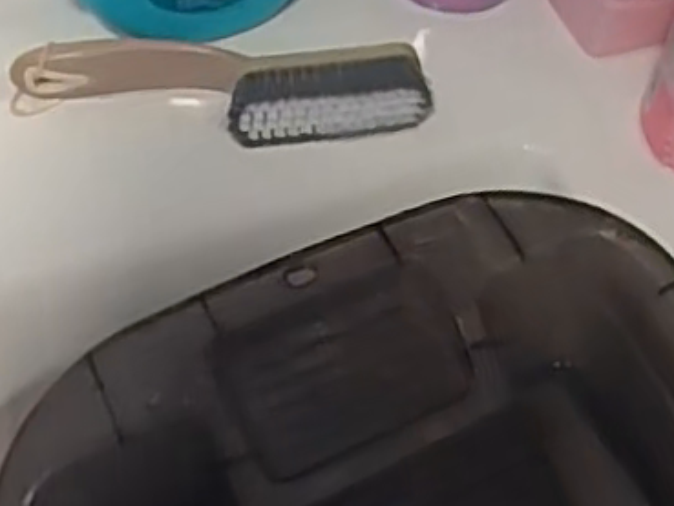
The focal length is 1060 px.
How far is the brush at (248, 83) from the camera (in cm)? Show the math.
Opposite edges: (12, 88), (432, 95)
True span across the line of sight ~ 22.1 cm
Apparent span = sqrt((432 - 12)**2 + (95 - 88)**2) = 420 px
Depth = focal length * true span / apparent span = 1060 * 22.1 / 420 = 55.8 cm
